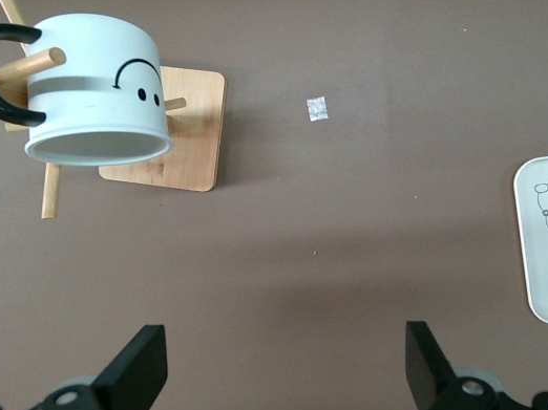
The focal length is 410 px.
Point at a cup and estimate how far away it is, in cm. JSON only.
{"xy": [96, 90], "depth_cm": 26.2}
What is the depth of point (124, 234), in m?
0.57
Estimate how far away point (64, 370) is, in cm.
57.9
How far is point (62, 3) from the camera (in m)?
0.56
